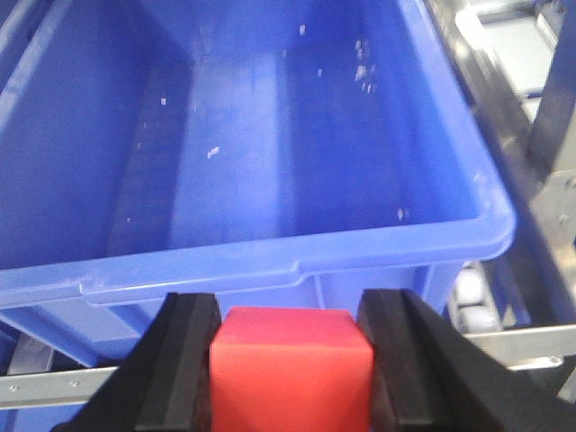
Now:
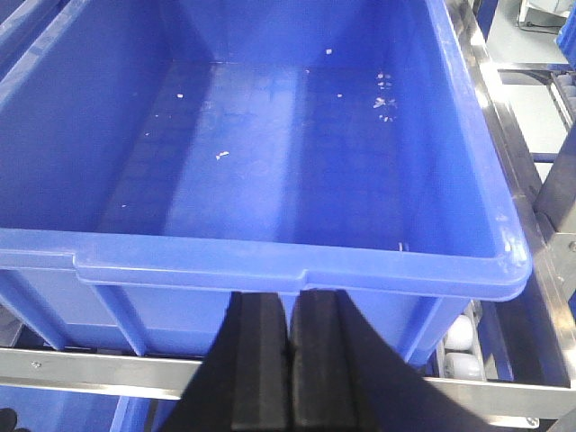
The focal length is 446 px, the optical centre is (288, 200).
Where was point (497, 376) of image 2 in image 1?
[513, 323]
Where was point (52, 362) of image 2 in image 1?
[88, 379]
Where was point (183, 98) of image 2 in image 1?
[167, 102]
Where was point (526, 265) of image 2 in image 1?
[509, 219]
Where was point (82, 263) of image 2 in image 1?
[88, 290]
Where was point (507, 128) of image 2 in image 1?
[492, 73]
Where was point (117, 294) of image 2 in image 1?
[132, 309]
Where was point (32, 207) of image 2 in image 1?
[40, 240]
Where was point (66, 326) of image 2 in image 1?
[93, 343]
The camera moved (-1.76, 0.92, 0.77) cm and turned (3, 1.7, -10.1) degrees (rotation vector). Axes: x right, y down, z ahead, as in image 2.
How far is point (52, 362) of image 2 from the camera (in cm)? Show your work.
In image 1: (88, 379)
Lens distortion: small
Corrected for the turn = (88, 379) rotated by (-3, -1.7, 10.1) degrees = (36, 369)
Disparity in x = 36 - 52 = -16 px
Pixels from centre = 36 - 288 = -252 px
Depth = (focal length * move right - pixels from centre * move ahead) / disparity = (446 * (-1.76) - (-252) * 0.77) / (-16) = (-784.96 - (-194.04)) / (-16) = -590.92 / (-16) = 36.9 cm
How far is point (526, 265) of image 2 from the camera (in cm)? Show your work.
In image 1: (509, 219)
Lens distortion: small
Corrected for the turn = (509, 219) rotated by (-3, -1.7, 10.1) degrees = (485, 279)
Disparity in x = 485 - 526 = -41 px
Pixels from centre = 485 - 288 = 197 px
Depth = (focal length * move right - pixels from centre * move ahead) / disparity = (446 * (-1.76) - 197 * 0.77) / (-41) = (-784.96 - 151.69) / (-41) = -936.65 / (-41) = 22.8 cm
